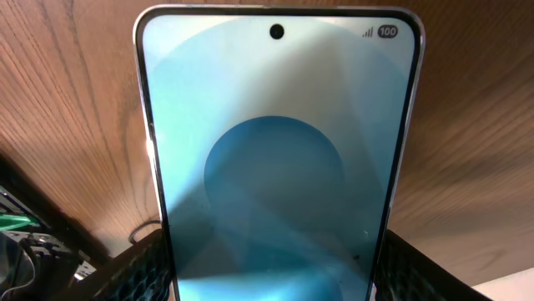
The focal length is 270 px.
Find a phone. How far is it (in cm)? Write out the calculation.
Location: (277, 86)
Endpoints: (148, 153), (401, 153)
Size in the image = 401 − 148 = 253 px
Actual size ≈ 7.4 cm
Depth = focal length × actual size / size in the image = 270 × 7.4 / 253 = 7.9 cm
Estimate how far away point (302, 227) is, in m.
0.087
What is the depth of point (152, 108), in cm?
7.5
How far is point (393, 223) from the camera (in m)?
0.342
